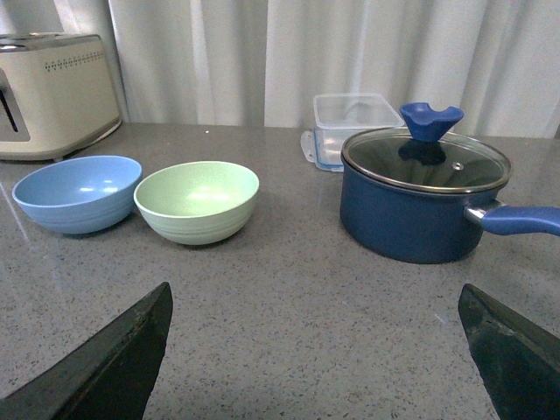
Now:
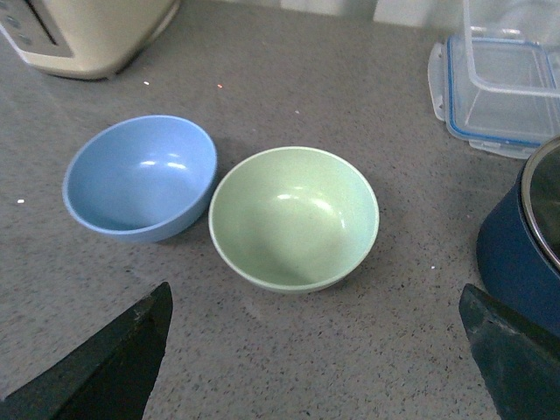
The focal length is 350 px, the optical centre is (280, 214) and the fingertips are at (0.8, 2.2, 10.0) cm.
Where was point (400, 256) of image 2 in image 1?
[286, 227]
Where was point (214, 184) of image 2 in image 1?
[139, 181]
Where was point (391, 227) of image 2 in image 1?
[279, 214]
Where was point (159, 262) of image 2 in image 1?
[88, 250]
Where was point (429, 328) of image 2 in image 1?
[310, 260]
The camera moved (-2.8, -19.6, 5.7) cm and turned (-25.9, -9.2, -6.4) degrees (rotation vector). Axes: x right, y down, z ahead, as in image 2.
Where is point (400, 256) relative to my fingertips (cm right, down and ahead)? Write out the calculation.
Match in image 1: (286, 227)
Lens distortion: small
Corrected for the turn = (286, 227) rotated by (25.9, 9.2, 6.4) degrees = (355, 63)
Disparity in y = 63 - 256 = -193 px
Pixels from centre = 63 - 214 = -151 px
Depth = (focal length * move down - pixels from centre * move ahead) / disparity = (350 * (-19.6) - (-151) * 5.7) / (-193) = (-6860 - (-860.7)) / (-193) = -5999.3 / (-193) = 31.1 cm
Right of the camera = (x - centre x) * depth / focal length = (400 - 280) * 31.1 / 350 = 10.7 cm
Down from the camera = (y - centre y) * depth / focal length = (256 - 214) * 31.1 / 350 = 3.7 cm
Offset = (right, down, depth) - fingertips = (10.7, 3.7, 31.1) - (0.8, 2.2, 10.0) = (9.9, 1.5, 21.1) cm
Between the fingers? no
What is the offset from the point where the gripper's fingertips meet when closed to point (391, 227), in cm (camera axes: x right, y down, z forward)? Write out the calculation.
Match in image 1: (279, 214)
Lens distortion: small
Corrected for the turn = (279, 214) rotated by (25.9, 9.2, 6.4) degrees = (349, 46)
Disparity in y = 46 - 227 = -181 px
Pixels from centre = 46 - 214 = -168 px
Depth = (focal length * move down - pixels from centre * move ahead) / disparity = (350 * (-19.6) - (-168) * 5.7) / (-181) = (-6860 - (-957.6)) / (-181) = -5902.4 / (-181) = 32.6 cm
Right of the camera = (x - centre x) * depth / focal length = (391 - 280) * 32.6 / 350 = 10.3 cm
Down from the camera = (y - centre y) * depth / focal length = (227 - 214) * 32.6 / 350 = 1.2 cm
Offset = (right, down, depth) - fingertips = (10.3, 1.2, 32.6) - (0.8, 2.2, 10.0) = (9.5, -1.0, 22.6) cm
Between the fingers? no
